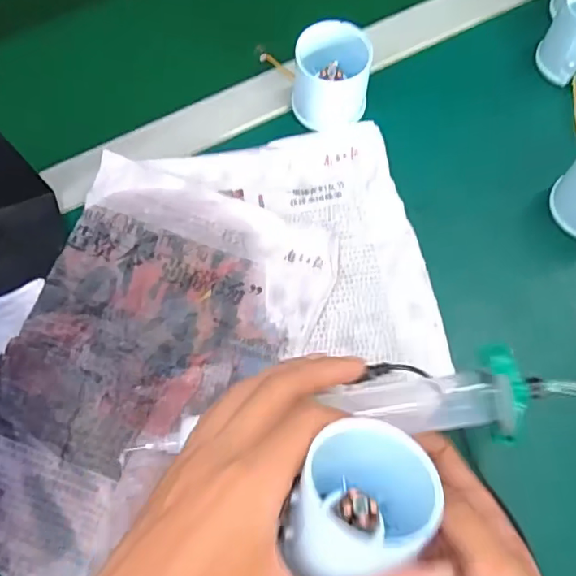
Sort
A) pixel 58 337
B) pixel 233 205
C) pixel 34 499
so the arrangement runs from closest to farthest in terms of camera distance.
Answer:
pixel 34 499 < pixel 58 337 < pixel 233 205

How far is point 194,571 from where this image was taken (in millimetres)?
184

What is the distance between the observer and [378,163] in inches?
14.87

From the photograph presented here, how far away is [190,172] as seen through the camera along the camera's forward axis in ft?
1.231

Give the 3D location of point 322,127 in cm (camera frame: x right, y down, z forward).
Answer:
(2.6, -11.7, 39.4)

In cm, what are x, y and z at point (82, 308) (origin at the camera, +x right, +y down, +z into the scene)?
(-12.8, 1.3, 33.8)

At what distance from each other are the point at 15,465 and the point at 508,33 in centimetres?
46.1

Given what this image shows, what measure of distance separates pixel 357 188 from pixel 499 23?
193 millimetres

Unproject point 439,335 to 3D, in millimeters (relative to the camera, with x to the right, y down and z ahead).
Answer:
(93, 29, 332)

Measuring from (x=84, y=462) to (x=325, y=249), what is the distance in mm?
193

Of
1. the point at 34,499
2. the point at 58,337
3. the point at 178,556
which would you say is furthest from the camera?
the point at 58,337

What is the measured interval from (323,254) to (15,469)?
0.726ft

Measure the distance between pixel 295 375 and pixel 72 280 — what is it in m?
0.179

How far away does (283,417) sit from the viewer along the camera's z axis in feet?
0.730

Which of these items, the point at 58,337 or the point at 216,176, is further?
the point at 216,176

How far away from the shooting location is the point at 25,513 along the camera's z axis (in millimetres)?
296

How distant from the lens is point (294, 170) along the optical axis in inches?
15.20

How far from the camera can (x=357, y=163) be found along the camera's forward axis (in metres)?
0.382

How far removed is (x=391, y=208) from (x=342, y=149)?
0.058m

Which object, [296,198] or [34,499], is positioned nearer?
[34,499]

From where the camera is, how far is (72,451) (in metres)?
0.304

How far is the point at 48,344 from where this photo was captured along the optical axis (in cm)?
32.6

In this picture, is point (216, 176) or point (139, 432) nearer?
point (139, 432)
